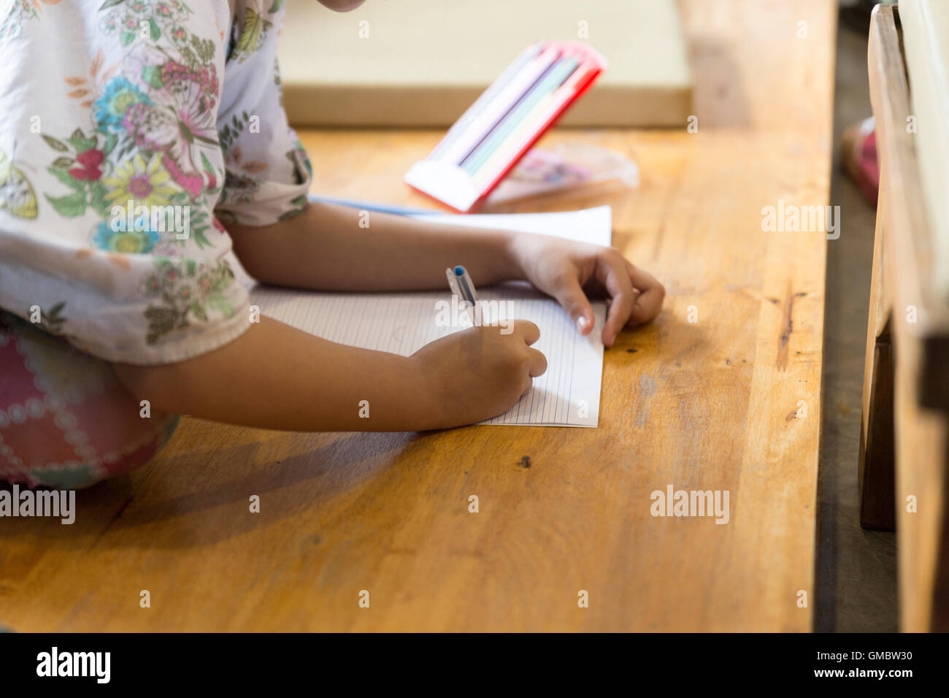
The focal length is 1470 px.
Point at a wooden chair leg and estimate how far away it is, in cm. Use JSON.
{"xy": [878, 395], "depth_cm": 97.7}
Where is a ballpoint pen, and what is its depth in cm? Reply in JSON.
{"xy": [464, 290], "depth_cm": 101.8}
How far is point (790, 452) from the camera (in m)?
0.975
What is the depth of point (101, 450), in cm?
91.9
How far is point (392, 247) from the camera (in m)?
1.141
